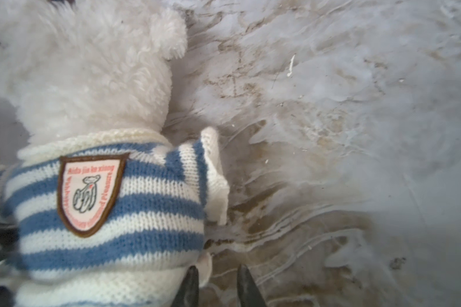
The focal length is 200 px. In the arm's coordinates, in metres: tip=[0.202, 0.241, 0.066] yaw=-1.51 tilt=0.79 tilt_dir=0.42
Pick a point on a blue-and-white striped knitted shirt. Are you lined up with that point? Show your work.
Blue-and-white striped knitted shirt: pixel (126, 266)
Going straight down, the gripper lands at: (240, 256)
Error right in the image ~ -0.031 m
Error up in the image ~ 0.007 m (measured parallel to the ground, though from here the point appears below the landing spot)
Image right, in the arm's axes = (cos(yaw), sin(yaw)) = (cos(-1.51), sin(-1.51)) = (0.061, -0.998)
Image up, in the arm's axes = (-sin(yaw), cos(yaw)) = (0.998, 0.061)
Move = error right * image right + error up * image up = -0.031 * (0.061, -0.998) + 0.007 * (0.998, 0.061) = (0.005, 0.031) m
Goal = tip + move = (0.202, 0.241) + (0.005, 0.031) = (0.207, 0.272) m
Distance to move = sqrt(0.005**2 + 0.031**2) = 0.031 m
Lined up (within 0.02 m)? 0.031 >= 0.02, so no
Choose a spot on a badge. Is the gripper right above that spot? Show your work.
Badge: pixel (91, 176)
Going straight down, the gripper lands at: (240, 256)
Error right in the image ~ -0.052 m
Error up in the image ~ 0.043 m
Image right, in the arm's axes = (cos(yaw), sin(yaw)) = (cos(-1.51), sin(-1.51)) = (0.061, -0.998)
Image up, in the arm's axes = (-sin(yaw), cos(yaw)) = (0.998, 0.061)
Move = error right * image right + error up * image up = -0.052 * (0.061, -0.998) + 0.043 * (0.998, 0.061) = (0.040, 0.055) m
Goal = tip + move = (0.202, 0.241) + (0.040, 0.055) = (0.242, 0.296) m
Distance to move = sqrt(0.040**2 + 0.055**2) = 0.068 m
Lined up (within 0.02 m)? 0.068 >= 0.02, so no
